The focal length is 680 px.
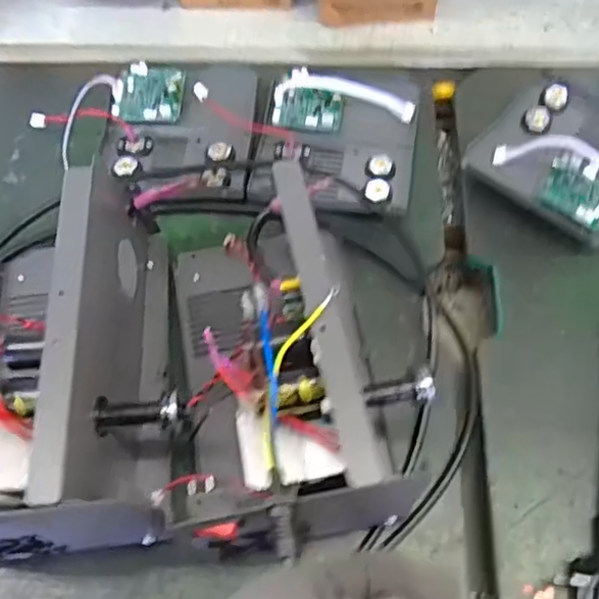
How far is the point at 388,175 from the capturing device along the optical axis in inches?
26.76

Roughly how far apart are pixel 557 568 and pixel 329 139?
0.447 meters

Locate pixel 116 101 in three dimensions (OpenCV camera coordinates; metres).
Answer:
(-0.194, -0.210, 0.719)

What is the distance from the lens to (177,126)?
72.2 centimetres

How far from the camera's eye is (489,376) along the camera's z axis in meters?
0.599

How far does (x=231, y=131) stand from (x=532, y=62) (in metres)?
0.351

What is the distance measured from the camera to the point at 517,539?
53.7 cm

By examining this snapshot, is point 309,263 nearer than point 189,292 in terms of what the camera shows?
Yes

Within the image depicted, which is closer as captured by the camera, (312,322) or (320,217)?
(312,322)

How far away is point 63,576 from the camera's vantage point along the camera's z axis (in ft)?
1.773

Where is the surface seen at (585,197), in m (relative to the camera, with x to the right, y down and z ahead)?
(0.269, -0.096, 0.631)

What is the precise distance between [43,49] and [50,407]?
580mm

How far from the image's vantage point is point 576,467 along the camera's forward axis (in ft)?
1.833

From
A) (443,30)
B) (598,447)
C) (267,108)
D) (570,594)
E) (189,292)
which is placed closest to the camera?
(570,594)

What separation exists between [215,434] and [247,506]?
17.3 centimetres

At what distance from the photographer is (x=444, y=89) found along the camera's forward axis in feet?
2.556

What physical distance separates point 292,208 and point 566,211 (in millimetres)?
305

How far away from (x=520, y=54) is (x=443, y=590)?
64.0 centimetres

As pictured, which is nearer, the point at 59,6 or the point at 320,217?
the point at 320,217

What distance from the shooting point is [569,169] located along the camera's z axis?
64.9 cm

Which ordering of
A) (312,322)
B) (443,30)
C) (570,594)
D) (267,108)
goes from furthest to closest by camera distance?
(443,30) → (267,108) → (570,594) → (312,322)

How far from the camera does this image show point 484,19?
808mm

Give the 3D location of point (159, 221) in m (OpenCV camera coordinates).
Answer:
(-0.134, -0.074, 0.651)
